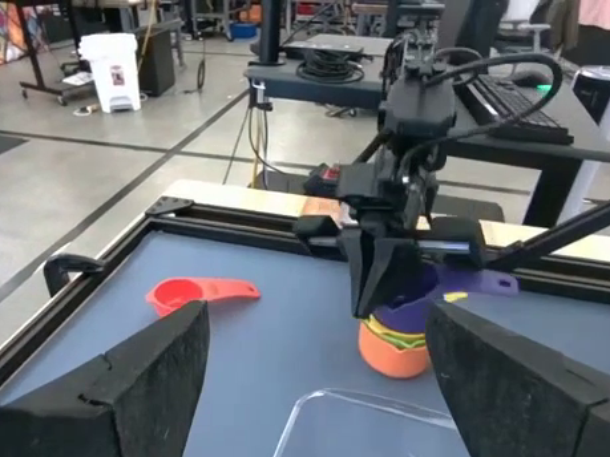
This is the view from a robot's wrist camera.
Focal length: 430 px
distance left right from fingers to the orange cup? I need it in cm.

right by 11.0 centimeters

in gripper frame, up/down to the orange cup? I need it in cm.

down by 20.5 centimeters

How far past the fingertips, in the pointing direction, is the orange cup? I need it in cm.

~26.6 centimeters

